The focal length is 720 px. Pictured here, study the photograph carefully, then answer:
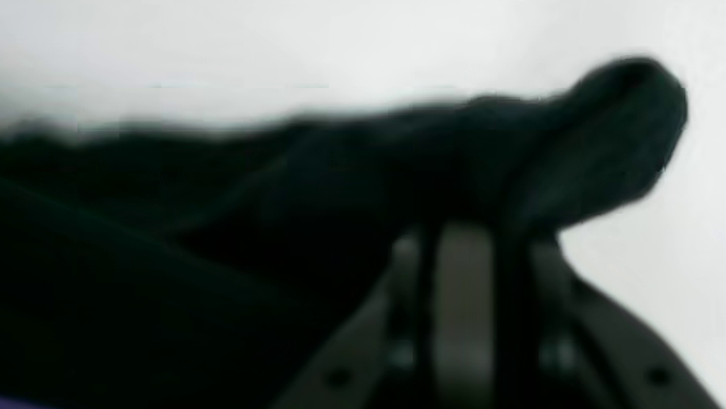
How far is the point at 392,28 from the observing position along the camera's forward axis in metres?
0.312

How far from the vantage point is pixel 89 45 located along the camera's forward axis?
31.1 cm

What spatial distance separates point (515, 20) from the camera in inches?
12.34

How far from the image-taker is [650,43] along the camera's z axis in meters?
0.308

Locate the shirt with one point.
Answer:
(562, 144)

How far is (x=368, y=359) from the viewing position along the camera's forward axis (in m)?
0.088

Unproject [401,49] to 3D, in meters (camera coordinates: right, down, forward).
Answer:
(0.018, -0.062, 0.308)

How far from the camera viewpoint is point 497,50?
1.007ft

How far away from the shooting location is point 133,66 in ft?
1.005

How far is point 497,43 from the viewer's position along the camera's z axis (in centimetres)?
30.8

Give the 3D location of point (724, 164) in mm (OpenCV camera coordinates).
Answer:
(150, -18, 284)
